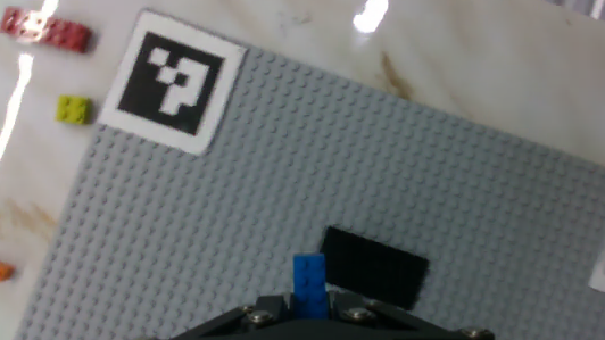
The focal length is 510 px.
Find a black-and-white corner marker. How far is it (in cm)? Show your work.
Position in the image: (170, 92)
Opposite edges: (152, 140), (192, 28)
Size in pixels = √((192 − 152)² + (140 − 28)²) = 119 px
Actual size ≈ 7.2 cm
Distance from the camera = focal length × actual size ÷ size in pixels = 510 × 7.2 ÷ 119 = 30.9 cm
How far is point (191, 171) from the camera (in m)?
0.308
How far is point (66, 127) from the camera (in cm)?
30.7
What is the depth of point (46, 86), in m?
0.308
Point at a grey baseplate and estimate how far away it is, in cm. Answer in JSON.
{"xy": [187, 226], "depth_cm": 30.6}
